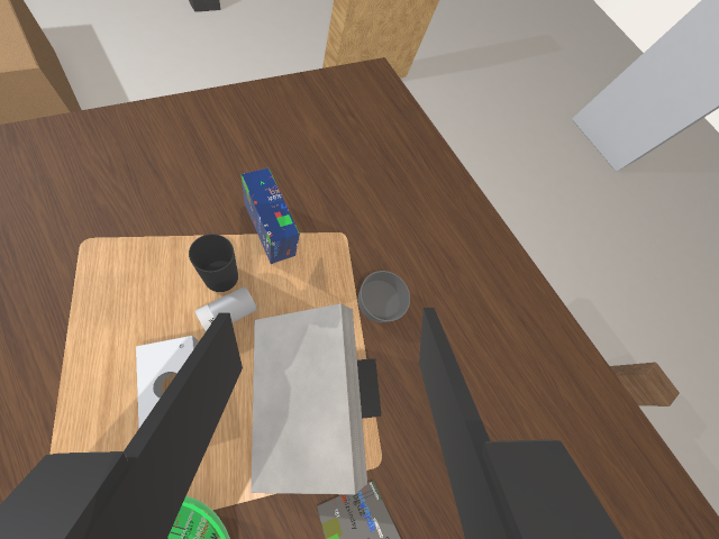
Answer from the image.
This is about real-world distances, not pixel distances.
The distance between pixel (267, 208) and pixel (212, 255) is 3.5 inches.
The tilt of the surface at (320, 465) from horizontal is 36 degrees.
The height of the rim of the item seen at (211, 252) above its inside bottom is 2.8 inches.
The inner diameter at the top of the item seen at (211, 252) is 1.7 inches.
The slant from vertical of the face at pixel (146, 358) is 90 degrees.
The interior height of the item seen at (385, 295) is 1.0 inches.
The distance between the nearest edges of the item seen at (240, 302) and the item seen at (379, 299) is 5.1 inches.
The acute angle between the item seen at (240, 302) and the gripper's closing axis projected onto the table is 33 degrees.
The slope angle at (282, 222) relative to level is 0 degrees.
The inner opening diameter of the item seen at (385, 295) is 2.7 inches.
